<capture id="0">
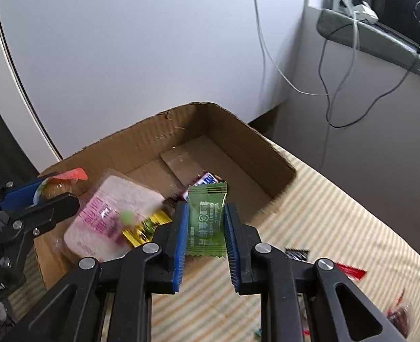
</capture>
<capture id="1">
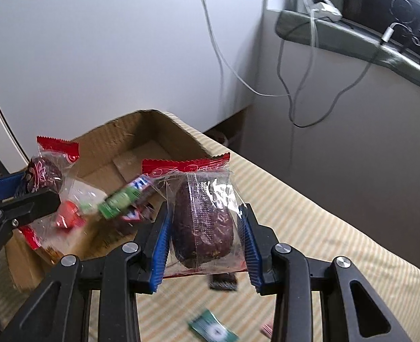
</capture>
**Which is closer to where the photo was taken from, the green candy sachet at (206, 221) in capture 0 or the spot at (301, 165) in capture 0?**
The green candy sachet at (206, 221) in capture 0

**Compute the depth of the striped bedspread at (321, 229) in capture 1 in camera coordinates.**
22.8 cm

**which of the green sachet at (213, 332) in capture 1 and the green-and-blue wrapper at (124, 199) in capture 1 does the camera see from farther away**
The green-and-blue wrapper

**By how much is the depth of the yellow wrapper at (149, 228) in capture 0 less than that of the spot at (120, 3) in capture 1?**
3.8 cm

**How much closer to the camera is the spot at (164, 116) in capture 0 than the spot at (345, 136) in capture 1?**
20.5 cm

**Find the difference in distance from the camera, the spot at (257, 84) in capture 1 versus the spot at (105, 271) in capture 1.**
53.0 cm

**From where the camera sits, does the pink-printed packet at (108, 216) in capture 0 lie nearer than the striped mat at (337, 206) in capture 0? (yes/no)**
Yes

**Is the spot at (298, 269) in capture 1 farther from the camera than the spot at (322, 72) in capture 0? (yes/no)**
No

